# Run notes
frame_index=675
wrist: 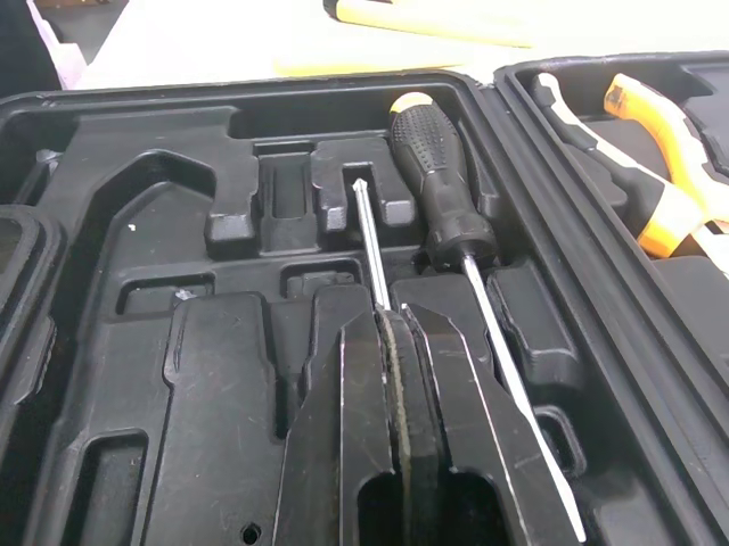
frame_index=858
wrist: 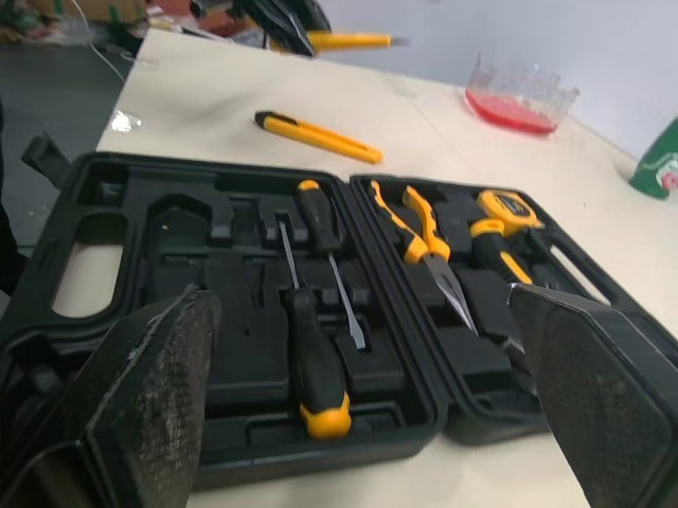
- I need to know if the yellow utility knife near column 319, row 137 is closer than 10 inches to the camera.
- No.
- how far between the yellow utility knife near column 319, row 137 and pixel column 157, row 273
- Approx. 10.3 inches.
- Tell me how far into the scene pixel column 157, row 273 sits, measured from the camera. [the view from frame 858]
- Approx. 9.6 inches.
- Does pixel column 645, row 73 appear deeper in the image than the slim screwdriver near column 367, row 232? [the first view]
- Yes.
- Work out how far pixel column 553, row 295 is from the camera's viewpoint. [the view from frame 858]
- Approx. 3.3 inches.
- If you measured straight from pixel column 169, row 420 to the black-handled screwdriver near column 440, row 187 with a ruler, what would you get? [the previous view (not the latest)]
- Approx. 4.0 inches.
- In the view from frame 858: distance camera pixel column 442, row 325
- Approx. 9.9 inches.
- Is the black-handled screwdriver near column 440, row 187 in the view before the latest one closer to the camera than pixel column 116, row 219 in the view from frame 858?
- Yes.
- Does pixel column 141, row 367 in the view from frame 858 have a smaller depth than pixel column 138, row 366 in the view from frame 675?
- Yes.
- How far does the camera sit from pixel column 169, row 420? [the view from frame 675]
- Approx. 3.9 inches.
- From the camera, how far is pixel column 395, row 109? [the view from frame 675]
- Approx. 6.9 inches.
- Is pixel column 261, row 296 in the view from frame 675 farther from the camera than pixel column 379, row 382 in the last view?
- No.
